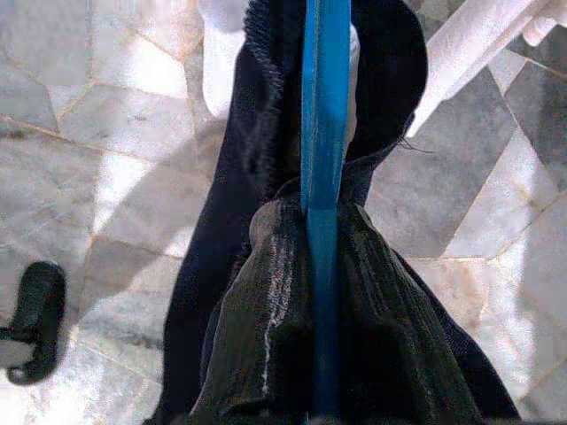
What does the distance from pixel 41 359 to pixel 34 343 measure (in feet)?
0.111

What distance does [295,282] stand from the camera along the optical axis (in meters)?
0.065

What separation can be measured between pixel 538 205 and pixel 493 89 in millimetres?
262

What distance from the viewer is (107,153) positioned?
0.656 metres

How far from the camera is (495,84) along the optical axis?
76.5 cm

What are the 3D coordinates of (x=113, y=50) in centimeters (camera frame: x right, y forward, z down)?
(-31.8, 67.8, -29.7)

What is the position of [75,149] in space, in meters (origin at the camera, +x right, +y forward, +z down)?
(-0.373, 0.651, -0.107)

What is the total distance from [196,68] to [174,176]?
21.4 cm

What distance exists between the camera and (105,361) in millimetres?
617

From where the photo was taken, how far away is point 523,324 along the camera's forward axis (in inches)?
28.96

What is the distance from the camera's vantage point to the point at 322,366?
67mm

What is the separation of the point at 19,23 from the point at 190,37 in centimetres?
30.5

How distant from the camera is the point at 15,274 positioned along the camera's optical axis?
2.021ft

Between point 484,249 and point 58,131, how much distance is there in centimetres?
85.1

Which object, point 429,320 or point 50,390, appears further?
point 50,390

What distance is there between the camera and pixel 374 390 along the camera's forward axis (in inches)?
2.33

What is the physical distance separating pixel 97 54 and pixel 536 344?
1036mm

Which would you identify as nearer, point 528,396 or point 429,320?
point 429,320

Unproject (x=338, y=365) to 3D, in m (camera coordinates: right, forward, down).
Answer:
(0.010, 0.067, 0.029)

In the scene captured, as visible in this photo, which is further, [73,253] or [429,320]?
[73,253]

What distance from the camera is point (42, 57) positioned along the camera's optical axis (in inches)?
26.06
